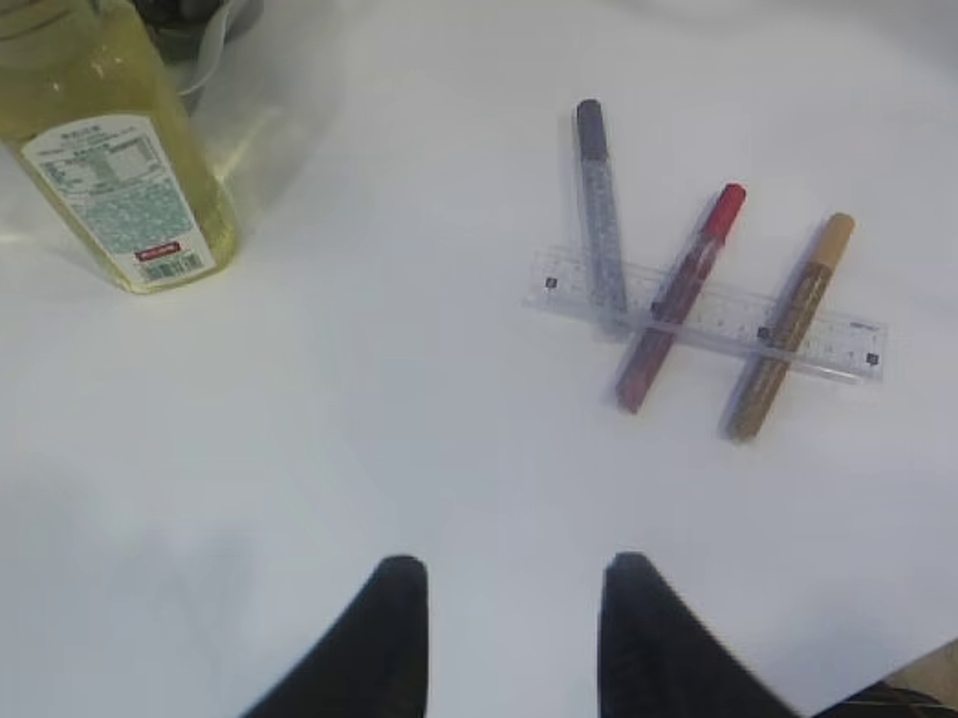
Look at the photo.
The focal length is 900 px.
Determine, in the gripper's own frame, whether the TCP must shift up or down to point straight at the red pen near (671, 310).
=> Down
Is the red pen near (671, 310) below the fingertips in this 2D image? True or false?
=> False
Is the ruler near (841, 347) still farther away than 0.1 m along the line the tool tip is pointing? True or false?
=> True
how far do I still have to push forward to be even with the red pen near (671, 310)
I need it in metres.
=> 0.307 m
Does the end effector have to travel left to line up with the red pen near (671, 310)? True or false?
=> False
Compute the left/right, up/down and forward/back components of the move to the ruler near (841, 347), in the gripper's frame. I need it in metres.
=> Right 0.154 m / down 0.064 m / forward 0.298 m
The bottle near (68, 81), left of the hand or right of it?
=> Left
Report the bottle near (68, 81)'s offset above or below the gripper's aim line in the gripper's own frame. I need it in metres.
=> Up 0.057 m
